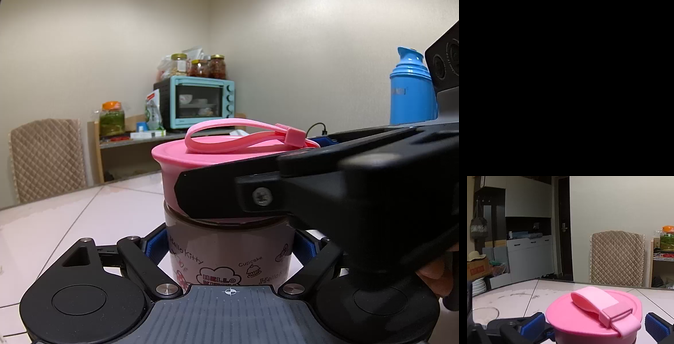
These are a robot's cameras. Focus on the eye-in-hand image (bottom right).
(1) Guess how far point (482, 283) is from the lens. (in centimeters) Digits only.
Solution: 197
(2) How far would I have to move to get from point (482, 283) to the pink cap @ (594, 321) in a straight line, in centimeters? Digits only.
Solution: 223
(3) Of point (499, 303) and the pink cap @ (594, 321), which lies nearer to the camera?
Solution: pink cap @ (594, 321)
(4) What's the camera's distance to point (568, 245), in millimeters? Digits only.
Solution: 3304
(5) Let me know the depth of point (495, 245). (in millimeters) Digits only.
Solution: 2447
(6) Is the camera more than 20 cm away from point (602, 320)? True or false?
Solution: False.
